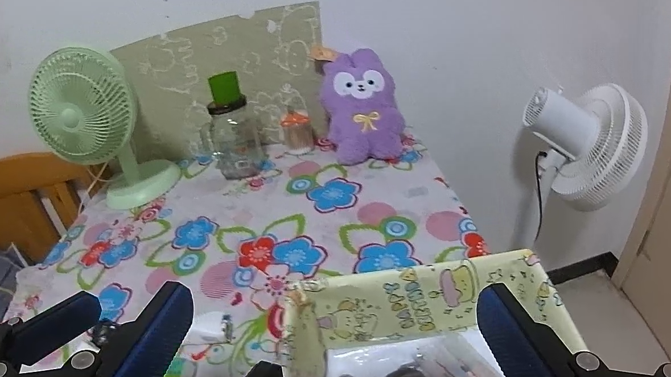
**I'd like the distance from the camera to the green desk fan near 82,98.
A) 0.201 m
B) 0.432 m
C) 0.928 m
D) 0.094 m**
B

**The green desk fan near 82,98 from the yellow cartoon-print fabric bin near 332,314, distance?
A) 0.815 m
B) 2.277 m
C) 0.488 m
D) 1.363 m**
C

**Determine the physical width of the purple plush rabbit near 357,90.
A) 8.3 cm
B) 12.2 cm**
B

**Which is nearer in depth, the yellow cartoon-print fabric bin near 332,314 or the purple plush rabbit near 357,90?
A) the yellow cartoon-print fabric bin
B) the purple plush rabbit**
A

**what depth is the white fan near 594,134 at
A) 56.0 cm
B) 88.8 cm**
A

